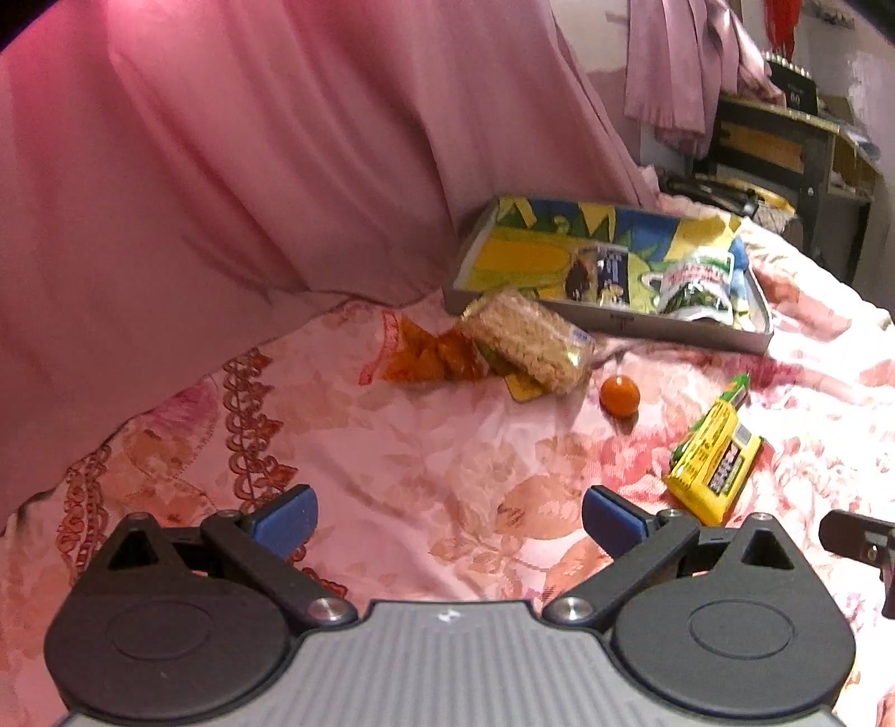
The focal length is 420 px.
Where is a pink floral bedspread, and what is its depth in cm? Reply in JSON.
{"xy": [448, 490], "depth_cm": 26.9}
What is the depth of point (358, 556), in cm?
23.2
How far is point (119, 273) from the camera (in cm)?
36.3
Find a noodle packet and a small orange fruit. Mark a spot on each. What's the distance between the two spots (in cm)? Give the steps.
Noodle packet: at (523, 331), depth ≈ 33.5 cm
Small orange fruit: at (620, 395), depth ≈ 30.7 cm
Difference in the image plane ≈ 8.9 cm
Depth difference = 33.5 − 30.7 = 2.8 cm
Total distance = √(difference in the image plane² + depth difference²) = √(8.9² + 2.8²) = 9.3 cm
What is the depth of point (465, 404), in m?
0.33
